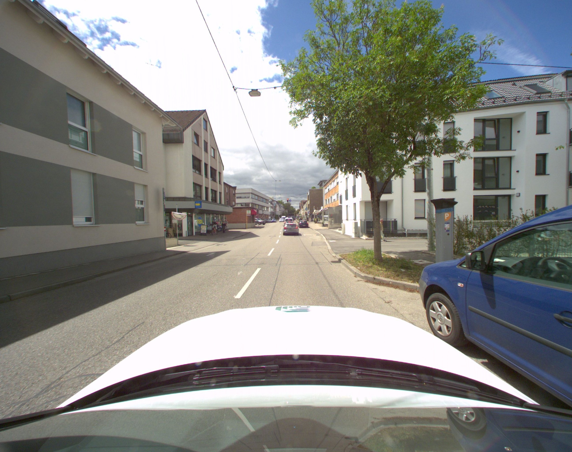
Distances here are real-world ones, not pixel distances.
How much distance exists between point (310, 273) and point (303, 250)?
534 centimetres

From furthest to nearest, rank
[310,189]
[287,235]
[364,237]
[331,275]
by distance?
1. [310,189]
2. [287,235]
3. [364,237]
4. [331,275]

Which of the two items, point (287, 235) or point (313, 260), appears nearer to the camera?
point (313, 260)

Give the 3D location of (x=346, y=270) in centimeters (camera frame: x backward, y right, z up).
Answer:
(-680, 179, -144)

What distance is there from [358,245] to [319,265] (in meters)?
6.72

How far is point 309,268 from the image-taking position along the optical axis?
7397 millimetres

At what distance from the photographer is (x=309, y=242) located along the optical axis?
16543 millimetres

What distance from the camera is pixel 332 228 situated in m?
33.9

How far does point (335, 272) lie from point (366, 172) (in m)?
3.34

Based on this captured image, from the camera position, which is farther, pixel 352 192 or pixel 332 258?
pixel 352 192

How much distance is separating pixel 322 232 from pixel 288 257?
20.1m

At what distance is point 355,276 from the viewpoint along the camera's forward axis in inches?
238

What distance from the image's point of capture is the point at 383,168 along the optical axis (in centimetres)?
559

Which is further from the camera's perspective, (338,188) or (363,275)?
(338,188)

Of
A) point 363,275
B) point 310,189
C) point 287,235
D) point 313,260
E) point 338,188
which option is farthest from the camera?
point 310,189

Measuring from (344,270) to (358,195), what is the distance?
13.6 m

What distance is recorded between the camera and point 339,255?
941cm

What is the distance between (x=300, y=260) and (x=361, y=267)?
2775 millimetres

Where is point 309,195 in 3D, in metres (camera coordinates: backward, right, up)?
(-71.90, 6.65, 9.57)

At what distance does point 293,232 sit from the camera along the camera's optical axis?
24582 millimetres

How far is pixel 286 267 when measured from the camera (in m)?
7.59

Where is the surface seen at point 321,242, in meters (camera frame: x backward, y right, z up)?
(-16.36, 2.44, -1.37)

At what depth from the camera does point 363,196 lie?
1828cm
